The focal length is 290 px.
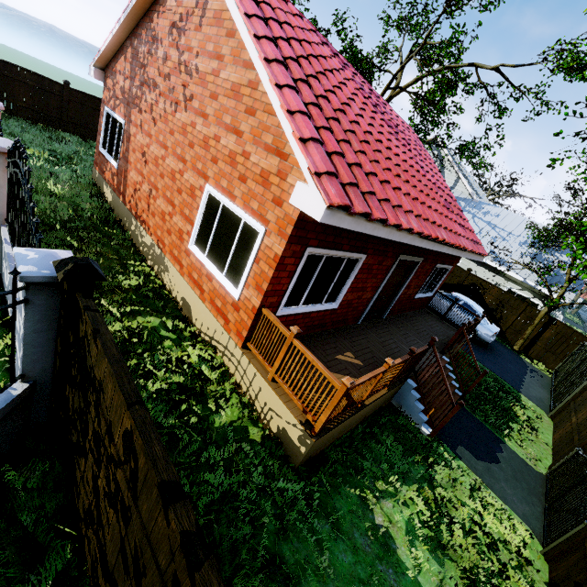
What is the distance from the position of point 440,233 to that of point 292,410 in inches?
208

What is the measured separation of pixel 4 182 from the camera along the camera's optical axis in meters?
4.80

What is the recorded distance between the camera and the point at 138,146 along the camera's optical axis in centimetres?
795

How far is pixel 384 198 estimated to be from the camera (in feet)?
16.3

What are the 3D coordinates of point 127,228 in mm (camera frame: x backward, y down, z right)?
(-8633, -1902, -4869)

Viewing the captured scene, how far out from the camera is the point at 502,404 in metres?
9.61

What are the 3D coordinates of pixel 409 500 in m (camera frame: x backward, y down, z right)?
(-4.96, 3.50, 1.96)

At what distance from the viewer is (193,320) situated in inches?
248

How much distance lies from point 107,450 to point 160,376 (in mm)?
2701

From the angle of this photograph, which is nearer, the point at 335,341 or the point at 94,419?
the point at 94,419

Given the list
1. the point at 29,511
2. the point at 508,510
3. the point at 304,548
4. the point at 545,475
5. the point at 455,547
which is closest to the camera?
the point at 29,511

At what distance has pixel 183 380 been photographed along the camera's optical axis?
4801mm

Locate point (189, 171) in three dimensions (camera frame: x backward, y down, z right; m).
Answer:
(-6.22, -2.59, -2.21)

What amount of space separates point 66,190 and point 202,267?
680cm

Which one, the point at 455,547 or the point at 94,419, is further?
the point at 455,547

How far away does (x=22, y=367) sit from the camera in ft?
9.50

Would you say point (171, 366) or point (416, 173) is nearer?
point (171, 366)

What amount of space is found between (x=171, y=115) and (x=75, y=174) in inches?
260

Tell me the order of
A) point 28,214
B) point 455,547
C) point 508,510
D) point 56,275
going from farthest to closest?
1. point 508,510
2. point 455,547
3. point 28,214
4. point 56,275

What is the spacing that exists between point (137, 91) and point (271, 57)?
5662mm

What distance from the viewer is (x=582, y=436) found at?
7484mm

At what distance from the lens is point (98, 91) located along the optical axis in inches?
1848

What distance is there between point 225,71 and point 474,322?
33.6ft
